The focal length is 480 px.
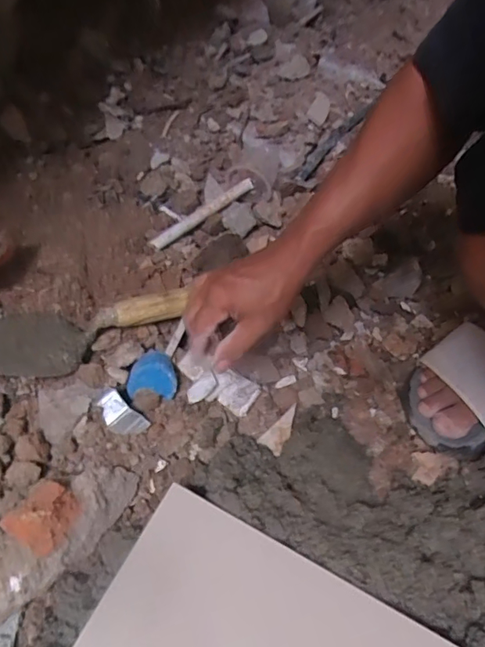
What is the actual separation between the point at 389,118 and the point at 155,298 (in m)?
0.308

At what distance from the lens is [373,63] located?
92.9cm

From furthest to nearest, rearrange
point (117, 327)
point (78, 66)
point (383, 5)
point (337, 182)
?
point (383, 5)
point (78, 66)
point (117, 327)
point (337, 182)

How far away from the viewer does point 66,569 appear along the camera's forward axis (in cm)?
42.7

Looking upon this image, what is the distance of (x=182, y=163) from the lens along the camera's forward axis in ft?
2.430

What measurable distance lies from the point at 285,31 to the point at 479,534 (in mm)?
944

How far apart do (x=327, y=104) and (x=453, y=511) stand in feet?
2.234

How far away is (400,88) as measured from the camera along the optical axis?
391mm

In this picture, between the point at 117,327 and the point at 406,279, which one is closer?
the point at 117,327

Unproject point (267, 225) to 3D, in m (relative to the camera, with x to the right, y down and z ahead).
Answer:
(0.036, -0.144, 0.706)

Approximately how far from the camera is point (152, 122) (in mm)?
793

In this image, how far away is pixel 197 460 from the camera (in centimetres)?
48.7

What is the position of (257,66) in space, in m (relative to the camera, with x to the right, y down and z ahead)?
(0.028, -0.470, 0.879)

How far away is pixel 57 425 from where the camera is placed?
0.488 m

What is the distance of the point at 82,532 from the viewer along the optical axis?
433 millimetres

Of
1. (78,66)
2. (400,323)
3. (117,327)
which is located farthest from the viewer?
(78,66)

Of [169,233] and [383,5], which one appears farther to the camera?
[383,5]

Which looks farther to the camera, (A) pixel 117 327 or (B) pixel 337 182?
(A) pixel 117 327

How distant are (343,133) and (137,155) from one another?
34.2cm

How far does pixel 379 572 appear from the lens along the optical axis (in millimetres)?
409

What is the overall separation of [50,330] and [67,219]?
0.593ft

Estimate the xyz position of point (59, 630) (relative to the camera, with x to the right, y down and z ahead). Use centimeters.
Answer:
(-15.4, 25.8, 40.4)

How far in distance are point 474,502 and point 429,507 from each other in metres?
0.057
